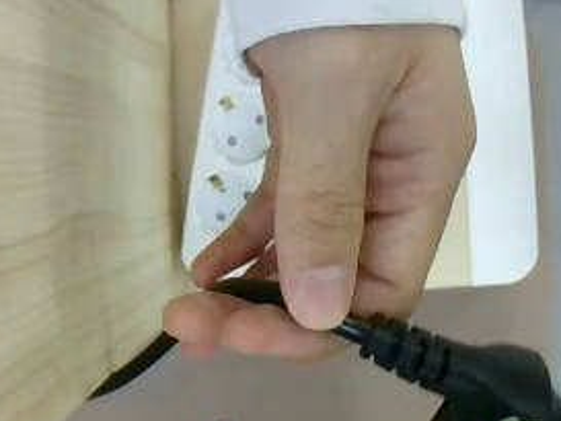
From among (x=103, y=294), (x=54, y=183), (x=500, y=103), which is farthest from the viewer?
(x=500, y=103)

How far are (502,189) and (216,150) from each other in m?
0.164

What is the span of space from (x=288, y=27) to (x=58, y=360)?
12.6 centimetres

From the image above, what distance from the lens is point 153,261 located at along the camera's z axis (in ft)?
1.187

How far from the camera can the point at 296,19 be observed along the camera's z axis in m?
0.196

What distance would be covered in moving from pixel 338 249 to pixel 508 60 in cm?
26.2

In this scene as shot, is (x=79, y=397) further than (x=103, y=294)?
No

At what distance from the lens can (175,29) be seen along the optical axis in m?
0.428

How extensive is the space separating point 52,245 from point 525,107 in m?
0.287

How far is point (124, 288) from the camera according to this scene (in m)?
0.314

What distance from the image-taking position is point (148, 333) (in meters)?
0.349

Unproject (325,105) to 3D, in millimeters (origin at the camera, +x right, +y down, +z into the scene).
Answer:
(12, -28, 195)

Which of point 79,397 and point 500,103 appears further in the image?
point 500,103

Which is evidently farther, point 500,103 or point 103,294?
point 500,103

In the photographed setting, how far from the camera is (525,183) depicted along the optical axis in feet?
1.361

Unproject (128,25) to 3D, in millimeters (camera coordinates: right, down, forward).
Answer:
(-70, -85, 331)

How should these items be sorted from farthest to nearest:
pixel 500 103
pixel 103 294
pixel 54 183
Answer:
pixel 500 103
pixel 103 294
pixel 54 183

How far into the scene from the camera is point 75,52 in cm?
26.2

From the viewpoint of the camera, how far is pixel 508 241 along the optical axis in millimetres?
417

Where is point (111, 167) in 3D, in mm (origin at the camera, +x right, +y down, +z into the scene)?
(-70, -18, 304)

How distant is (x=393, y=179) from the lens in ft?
0.709

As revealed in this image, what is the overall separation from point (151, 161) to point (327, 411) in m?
0.219

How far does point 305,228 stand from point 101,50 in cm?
14.1
